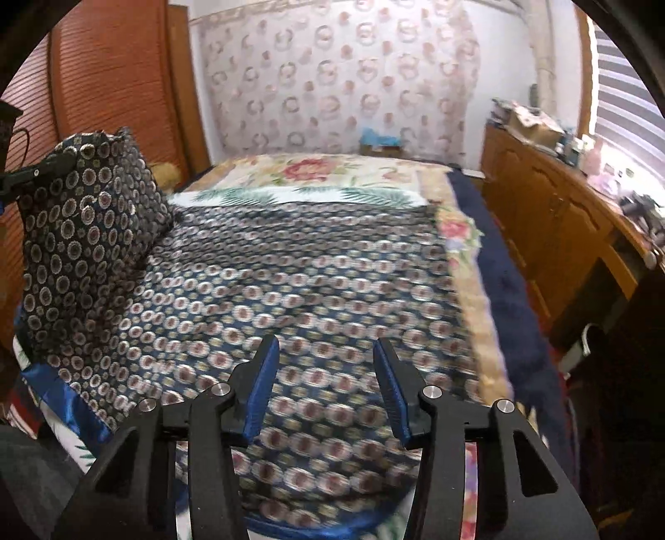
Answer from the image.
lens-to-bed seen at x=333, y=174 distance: 115cm.
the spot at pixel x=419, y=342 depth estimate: 17cm.
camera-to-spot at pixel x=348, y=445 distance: 12cm.
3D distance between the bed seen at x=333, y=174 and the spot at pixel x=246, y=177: 44cm.
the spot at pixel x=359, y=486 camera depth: 10cm.
